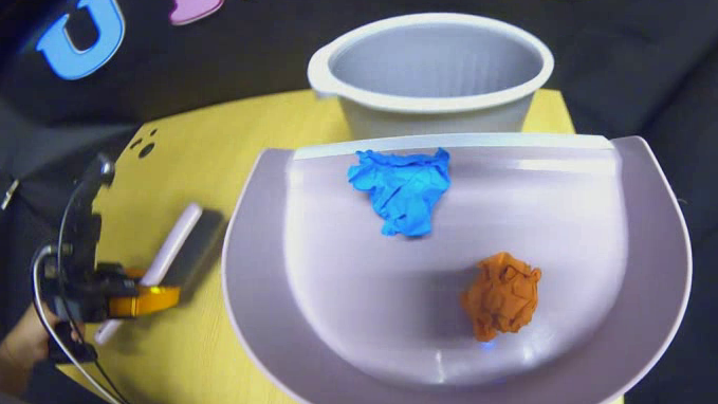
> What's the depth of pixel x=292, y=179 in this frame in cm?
approximately 19.9 centimetres
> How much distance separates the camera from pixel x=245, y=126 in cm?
approximately 72.6 centimetres
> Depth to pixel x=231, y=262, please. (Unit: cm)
approximately 14.6 centimetres
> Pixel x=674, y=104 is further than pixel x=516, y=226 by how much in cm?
approximately 30.3 centimetres
